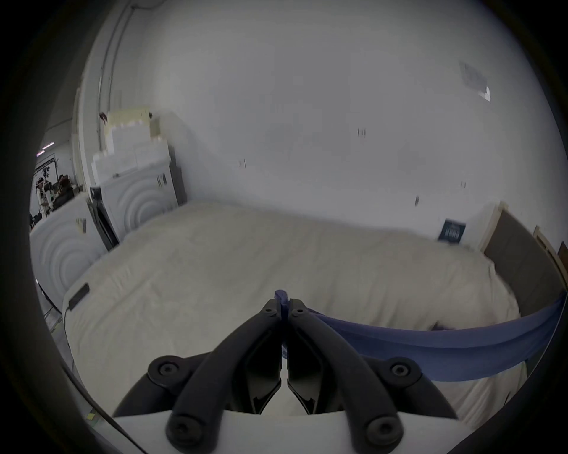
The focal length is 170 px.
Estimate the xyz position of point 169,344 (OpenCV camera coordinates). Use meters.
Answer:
(-0.281, 0.288, 0.280)

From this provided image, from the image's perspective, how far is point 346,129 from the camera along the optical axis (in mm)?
649

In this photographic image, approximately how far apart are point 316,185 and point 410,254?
0.56 m

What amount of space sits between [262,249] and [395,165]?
0.71 meters

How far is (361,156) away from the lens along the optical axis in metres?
0.69

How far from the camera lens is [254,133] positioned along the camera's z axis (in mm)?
811

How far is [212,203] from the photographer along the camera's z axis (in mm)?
1026

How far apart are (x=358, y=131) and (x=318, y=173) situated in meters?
0.29

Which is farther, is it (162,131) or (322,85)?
(162,131)

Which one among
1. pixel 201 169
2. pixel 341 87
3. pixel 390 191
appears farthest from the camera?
pixel 201 169

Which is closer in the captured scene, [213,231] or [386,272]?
[386,272]

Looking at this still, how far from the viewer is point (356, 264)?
54.3 cm

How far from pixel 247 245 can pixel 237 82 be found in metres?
0.89

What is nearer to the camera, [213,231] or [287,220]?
[213,231]

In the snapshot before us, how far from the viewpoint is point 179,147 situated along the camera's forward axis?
1.04 m

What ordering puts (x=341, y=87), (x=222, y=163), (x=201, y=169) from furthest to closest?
(x=201, y=169) > (x=222, y=163) > (x=341, y=87)

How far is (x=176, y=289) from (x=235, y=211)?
0.57m

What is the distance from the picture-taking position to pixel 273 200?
0.97 meters

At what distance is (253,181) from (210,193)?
0.39 metres

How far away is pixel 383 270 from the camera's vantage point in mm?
509

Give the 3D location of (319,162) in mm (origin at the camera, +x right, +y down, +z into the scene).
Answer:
(171, -320, 776)

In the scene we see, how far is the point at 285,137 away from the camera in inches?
30.25

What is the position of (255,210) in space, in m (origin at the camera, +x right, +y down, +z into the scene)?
(-0.166, -0.098, 0.933)
